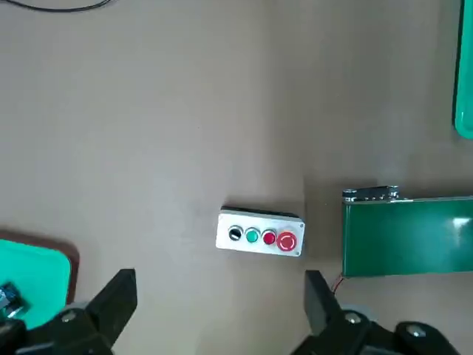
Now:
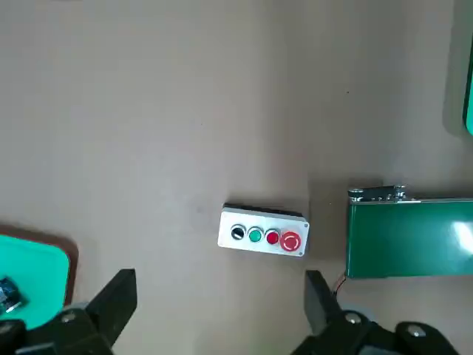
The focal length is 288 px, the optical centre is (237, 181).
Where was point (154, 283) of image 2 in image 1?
[154, 286]
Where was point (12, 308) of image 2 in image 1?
[15, 312]
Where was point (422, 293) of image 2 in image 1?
[419, 292]
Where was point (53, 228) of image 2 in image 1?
[54, 232]
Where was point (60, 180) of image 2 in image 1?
[61, 185]
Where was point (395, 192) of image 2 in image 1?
[388, 192]
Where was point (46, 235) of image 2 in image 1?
[47, 239]
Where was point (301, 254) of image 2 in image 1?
[298, 253]
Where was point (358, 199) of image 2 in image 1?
[352, 199]
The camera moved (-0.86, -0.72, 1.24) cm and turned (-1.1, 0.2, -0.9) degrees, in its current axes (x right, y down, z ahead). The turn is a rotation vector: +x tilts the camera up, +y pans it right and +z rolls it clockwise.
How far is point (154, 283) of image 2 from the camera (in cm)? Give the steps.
Match in image 1: (154, 286)
Lens distortion: small
Without the rotation = (154, 286) rotated by (1.1, -0.2, 0.9) degrees = (152, 279)
Disparity in y = 279 - 283 = -4 px, too small to triangulate
Depth by eye ~ 63.8 cm
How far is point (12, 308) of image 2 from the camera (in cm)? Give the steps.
Match in image 1: (15, 312)
Lens distortion: small
Without the rotation = (15, 312) rotated by (1.1, -0.2, 0.9) degrees = (13, 302)
Disparity in y = 302 - 308 = -6 px, too small to triangulate
Depth by eye ~ 61.1 cm
